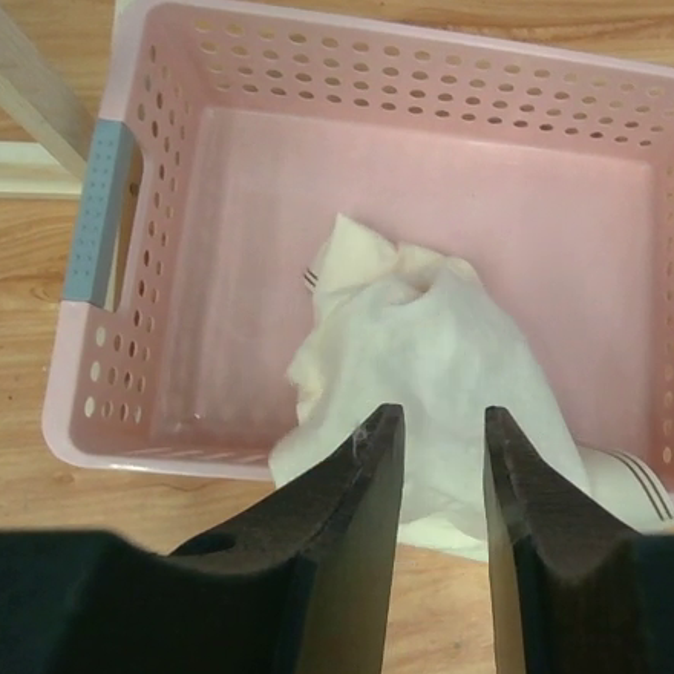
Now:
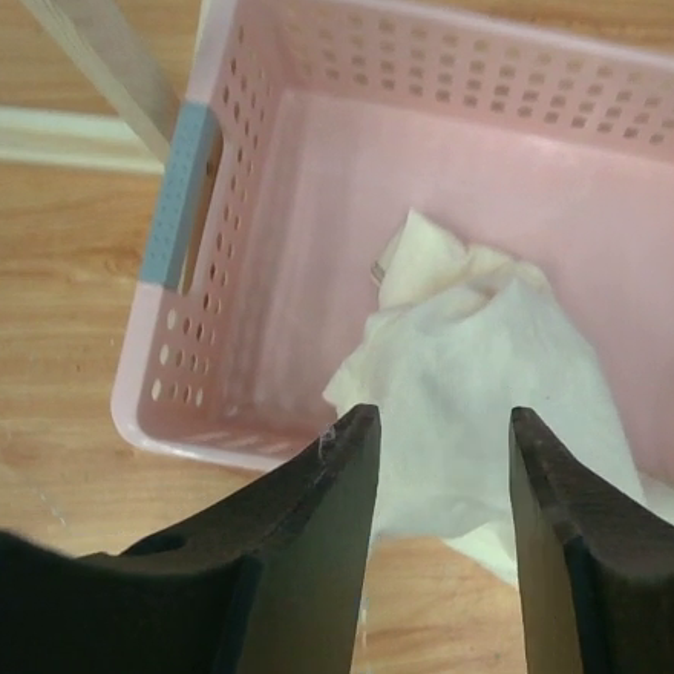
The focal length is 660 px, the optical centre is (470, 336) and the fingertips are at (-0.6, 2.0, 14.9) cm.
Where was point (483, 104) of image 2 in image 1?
[402, 109]
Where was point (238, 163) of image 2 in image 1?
[160, 179]
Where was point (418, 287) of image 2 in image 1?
[353, 288]
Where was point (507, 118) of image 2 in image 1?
[427, 121]
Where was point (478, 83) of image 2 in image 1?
[396, 89]
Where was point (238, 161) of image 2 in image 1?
[160, 178]
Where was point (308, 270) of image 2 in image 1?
[241, 282]
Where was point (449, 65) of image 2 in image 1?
[366, 73]
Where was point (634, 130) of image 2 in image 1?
[549, 125]
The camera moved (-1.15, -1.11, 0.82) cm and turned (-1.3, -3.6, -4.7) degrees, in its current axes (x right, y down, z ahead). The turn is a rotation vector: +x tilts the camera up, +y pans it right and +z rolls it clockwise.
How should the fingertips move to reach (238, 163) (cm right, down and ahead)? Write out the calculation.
Match in image 1: (160, 179)
Lens distortion: small
Corrected for the turn = (160, 179) rotated by (1.3, 3.6, 4.7) degrees = (222, 145)
Disparity in y = 145 - 163 = -18 px
Pixels from centre = 145 - 336 = -191 px
Depth = (focal length × move down - pixels from centre × move ahead) / disparity = (660 × (-1.11) - (-191) × 0.82) / (-18) = (-732.6 - (-156.62)) / (-18) = -575.98 / (-18) = 32.0 cm
Right of the camera = (x - centre x) × depth / focal length = (238 - 470) × 32.0 / 660 = -11.2 cm
Down from the camera = (y - centre y) × depth / focal length = (163 - 336) × 32.0 / 660 = -8.4 cm
Offset = (right, down, depth) - fingertips = (-11.2, -8.4, 32.0) - (-0.6, 2.0, 14.9) = (-10.6, -10.4, 17.1) cm
Between the fingers? no
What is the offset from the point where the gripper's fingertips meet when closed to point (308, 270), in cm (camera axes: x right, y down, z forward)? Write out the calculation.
Match in image 1: (241, 282)
Lens distortion: small
Corrected for the turn = (241, 282) rotated by (1.3, 3.6, 4.7) degrees = (292, 251)
Disparity in y = 251 - 270 = -19 px
Pixels from centre = 251 - 336 = -85 px
Depth = (focal length × move down - pixels from centre × move ahead) / disparity = (660 × (-1.11) - (-85) × 0.82) / (-19) = (-732.6 - (-69.7)) / (-19) = -662.9 / (-19) = 34.9 cm
Right of the camera = (x - centre x) × depth / focal length = (308 - 470) × 34.9 / 660 = -8.6 cm
Down from the camera = (y - centre y) × depth / focal length = (270 - 336) × 34.9 / 660 = -3.5 cm
Offset = (right, down, depth) - fingertips = (-8.6, -3.5, 34.9) - (-0.6, 2.0, 14.9) = (-8.0, -5.5, 20.0) cm
Between the fingers? no
